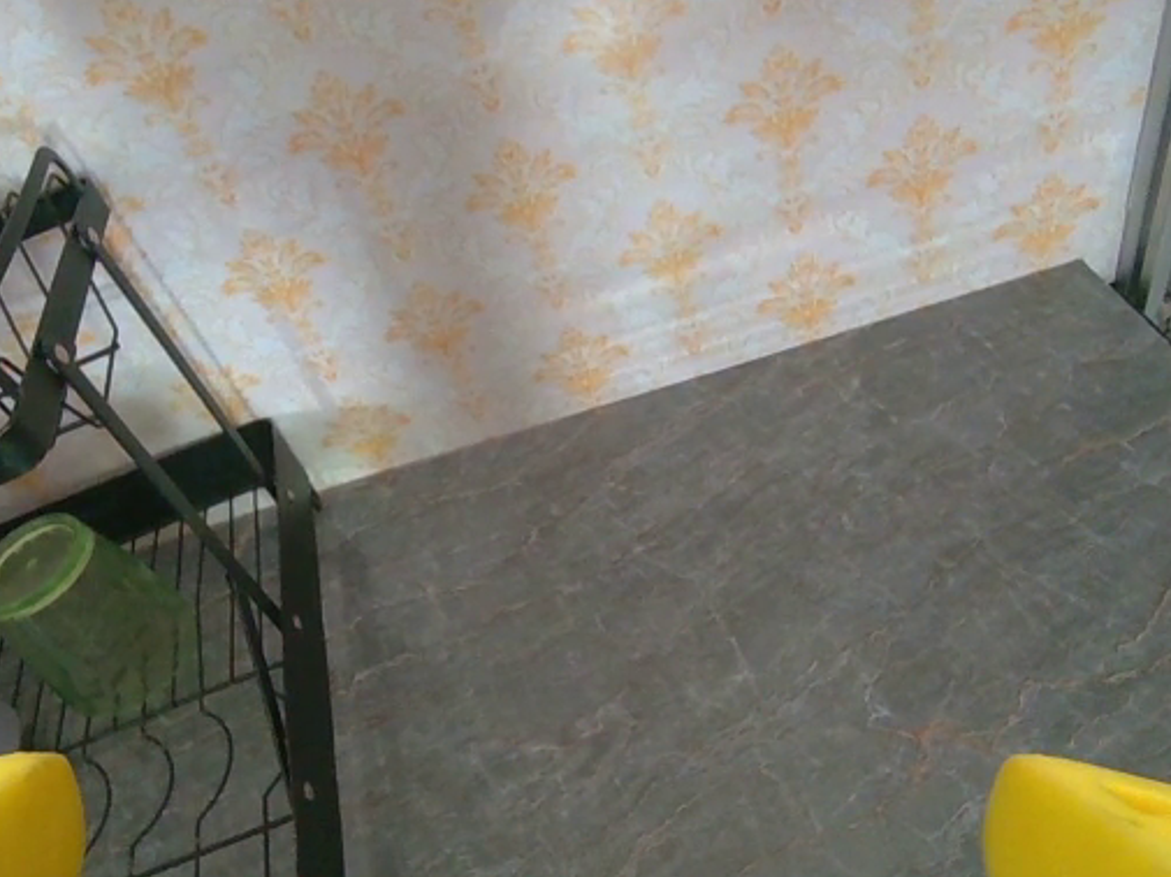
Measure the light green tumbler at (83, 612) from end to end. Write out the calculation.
Actual size ≈ 12.0 cm
Edges: (0, 542), (173, 689)
Apparent size = sqrt((173 - 0)^2 + (689 - 542)^2) = 227 px
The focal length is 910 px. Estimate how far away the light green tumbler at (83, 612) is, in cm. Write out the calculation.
Distance = focal length * actual size / apparent size = 910 * 12.0 / 227 = 48.1 cm
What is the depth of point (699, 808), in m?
0.39
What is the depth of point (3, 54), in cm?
40.4
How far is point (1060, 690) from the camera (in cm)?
38.1
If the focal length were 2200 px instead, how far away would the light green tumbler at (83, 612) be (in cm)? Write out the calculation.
Distance = focal length * actual size / apparent size = 2200 * 12.0 / 227 = 116.3 cm
